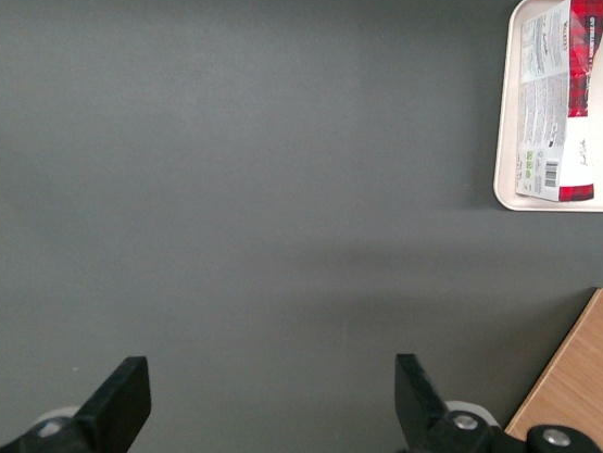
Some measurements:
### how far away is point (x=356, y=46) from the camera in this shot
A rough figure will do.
around 52cm

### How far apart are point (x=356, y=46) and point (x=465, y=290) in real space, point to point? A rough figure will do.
around 35cm

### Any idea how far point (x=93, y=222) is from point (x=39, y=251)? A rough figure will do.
around 9cm

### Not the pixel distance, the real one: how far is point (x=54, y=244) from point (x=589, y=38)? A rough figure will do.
around 67cm

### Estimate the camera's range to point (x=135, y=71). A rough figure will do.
around 52cm

